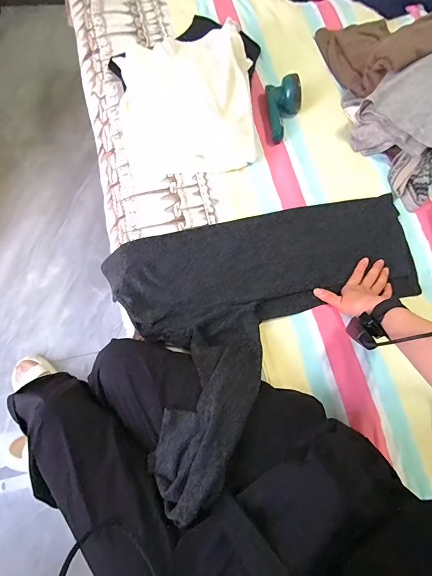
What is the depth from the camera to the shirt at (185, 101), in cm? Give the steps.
Opposite edges: (178, 38), (194, 174)
Actual size across the line of sight: about 28.0 cm
Size in pixels = sqrt((194 - 178)^2 + (174 - 38)^2) = 137 px
Focal length: about 320 px
Distance from the camera = focal length * actual size / size in pixels = 320 * 28.0 / 137 = 65.4 cm
